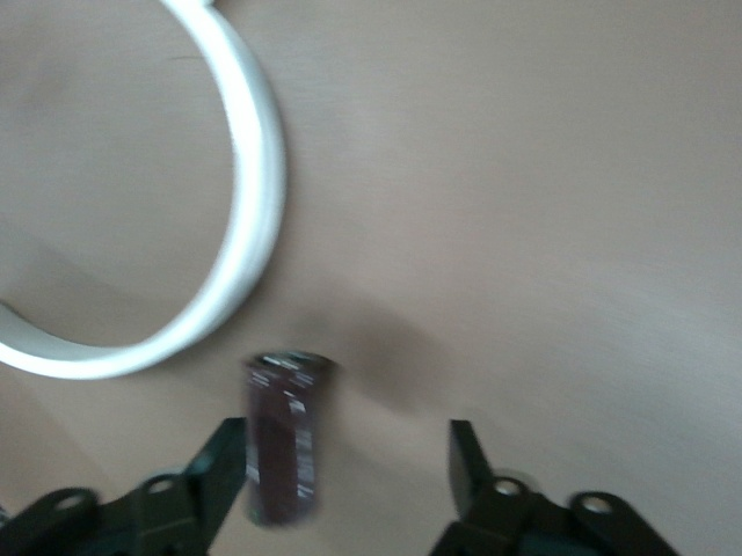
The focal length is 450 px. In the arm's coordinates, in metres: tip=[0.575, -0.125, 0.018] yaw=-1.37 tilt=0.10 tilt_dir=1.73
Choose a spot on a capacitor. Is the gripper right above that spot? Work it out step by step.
Capacitor: pixel (282, 446)
Where the gripper would land: (355, 428)
Error right in the picture ≈ -0.024 m
Error up in the picture ≈ 0.001 m
Picture right, in the arm's axes = (cos(yaw), sin(yaw)) = (cos(-1.37), sin(-1.37)) = (0.199, -0.980)
Picture up, in the arm's axes = (-sin(yaw), cos(yaw)) = (0.980, 0.199)
Move = error right × picture right + error up × picture up = -0.024 × (0.199, -0.980) + 0.001 × (0.980, 0.199) = (-0.004, 0.024) m
New position = tip + move = (0.575, -0.125) + (-0.004, 0.024) = (0.571, -0.101) m
Distance to move = √((-0.004)² + 0.024²) = 0.024 m
Lined up (within 0.02 m)? 0.024 ≥ 0.02, so no
